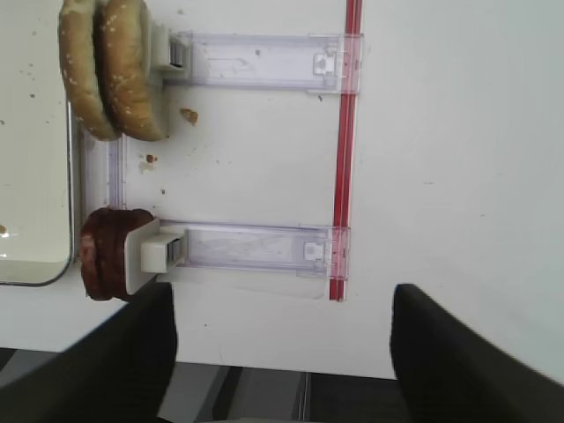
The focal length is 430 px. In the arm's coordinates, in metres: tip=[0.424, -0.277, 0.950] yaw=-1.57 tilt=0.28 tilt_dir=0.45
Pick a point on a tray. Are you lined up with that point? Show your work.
Tray: at (35, 221)
Going straight down, the gripper lands at: (315, 211)
Offset right in the image ≈ -0.207 m
Offset up in the image ≈ -0.010 m
Image right, in the arm's axes = (cos(yaw), sin(yaw)) = (cos(-1.57), sin(-1.57)) = (0.001, -1.000)
Image up, in the arm's axes = (-sin(yaw), cos(yaw)) = (1.000, 0.001)
Move = offset right × image right + offset up × image up = -0.207 × (0.001, -1.000) + (-0.010) × (1.000, 0.001) = (-0.010, 0.207) m
Target = tip + move = (0.424, -0.277) + (-0.010, 0.207) = (0.414, -0.070) m
Length of the move = √((-0.010)² + 0.207²) = 0.207 m
Lined up (within 0.02 m)? 0.207 ≥ 0.02, so no
